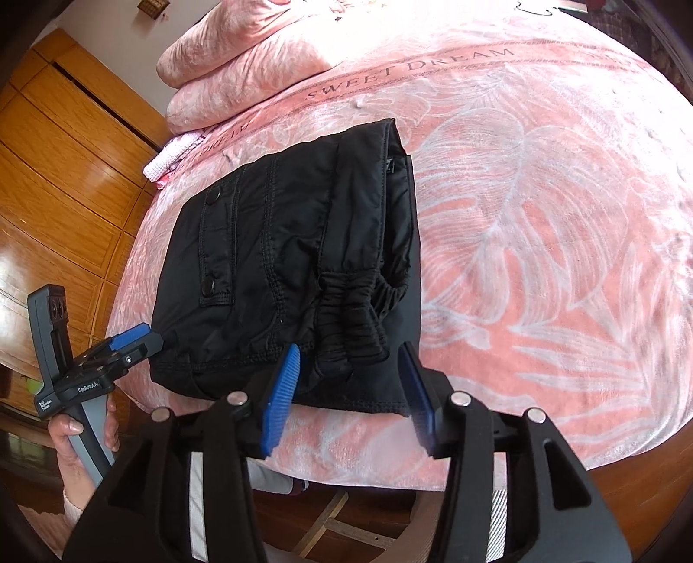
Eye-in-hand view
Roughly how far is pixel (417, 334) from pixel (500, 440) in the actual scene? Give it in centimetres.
~10.6 cm
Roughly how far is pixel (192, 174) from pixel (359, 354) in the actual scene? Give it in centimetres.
~68.1 cm
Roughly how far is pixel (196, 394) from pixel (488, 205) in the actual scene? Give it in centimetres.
~29.7 cm
